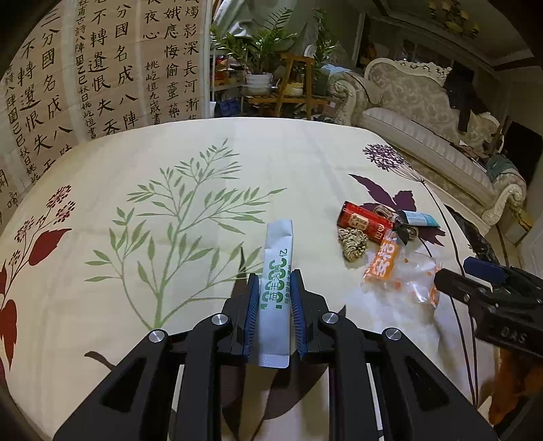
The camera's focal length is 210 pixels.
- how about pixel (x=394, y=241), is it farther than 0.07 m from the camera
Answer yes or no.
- Yes
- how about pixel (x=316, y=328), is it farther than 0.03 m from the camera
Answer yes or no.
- Yes
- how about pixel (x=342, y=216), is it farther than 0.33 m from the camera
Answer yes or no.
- No
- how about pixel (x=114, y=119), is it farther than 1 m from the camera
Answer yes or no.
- No
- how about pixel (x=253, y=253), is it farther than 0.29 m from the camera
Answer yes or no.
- No
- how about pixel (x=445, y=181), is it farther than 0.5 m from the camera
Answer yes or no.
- Yes
